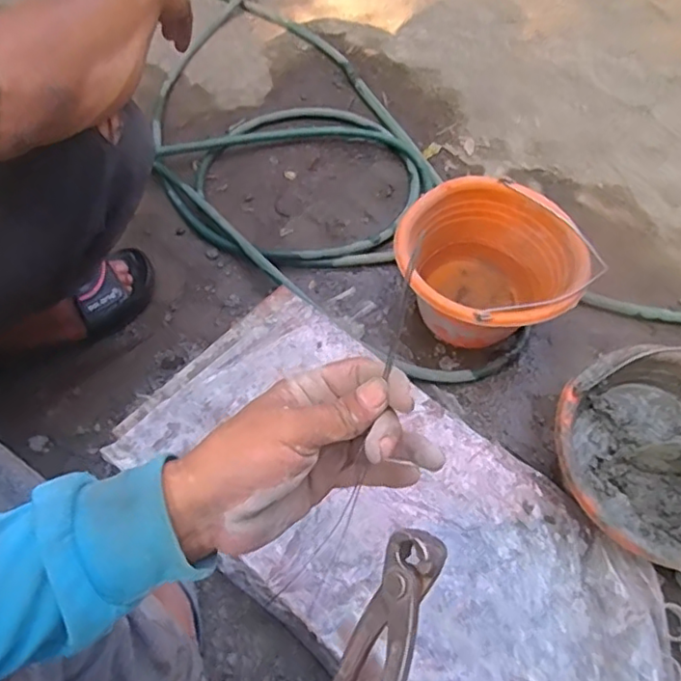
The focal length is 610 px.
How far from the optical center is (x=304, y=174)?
109.0cm

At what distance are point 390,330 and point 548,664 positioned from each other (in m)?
0.484

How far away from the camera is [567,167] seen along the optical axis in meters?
1.111

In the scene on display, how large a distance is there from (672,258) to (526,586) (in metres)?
0.636

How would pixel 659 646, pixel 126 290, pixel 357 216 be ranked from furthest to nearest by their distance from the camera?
pixel 357 216
pixel 126 290
pixel 659 646

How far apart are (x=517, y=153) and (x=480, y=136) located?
0.251ft

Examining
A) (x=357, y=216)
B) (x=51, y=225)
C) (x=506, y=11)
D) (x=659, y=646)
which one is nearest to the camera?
(x=51, y=225)

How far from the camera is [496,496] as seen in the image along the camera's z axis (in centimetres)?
74.6

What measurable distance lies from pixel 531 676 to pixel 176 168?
0.925m

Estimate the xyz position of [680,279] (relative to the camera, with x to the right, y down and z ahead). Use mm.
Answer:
(560, -101, 1001)

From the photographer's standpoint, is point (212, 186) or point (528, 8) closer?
point (212, 186)

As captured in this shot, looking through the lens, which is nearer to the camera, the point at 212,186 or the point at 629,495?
the point at 629,495

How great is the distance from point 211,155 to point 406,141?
1.161ft

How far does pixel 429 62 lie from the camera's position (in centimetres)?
124.8

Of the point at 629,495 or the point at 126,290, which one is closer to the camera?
the point at 629,495

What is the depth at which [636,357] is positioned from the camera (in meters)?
0.742

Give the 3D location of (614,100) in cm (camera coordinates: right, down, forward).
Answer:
(53.8, -47.0, 119.3)

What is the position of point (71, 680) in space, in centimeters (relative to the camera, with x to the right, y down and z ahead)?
(-21.7, 27.4, 49.1)

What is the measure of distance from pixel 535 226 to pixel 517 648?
0.558 m

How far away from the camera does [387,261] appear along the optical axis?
993mm

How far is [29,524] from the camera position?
29.8 cm

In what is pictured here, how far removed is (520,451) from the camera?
85.5 centimetres

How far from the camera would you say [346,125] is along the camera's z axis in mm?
1140
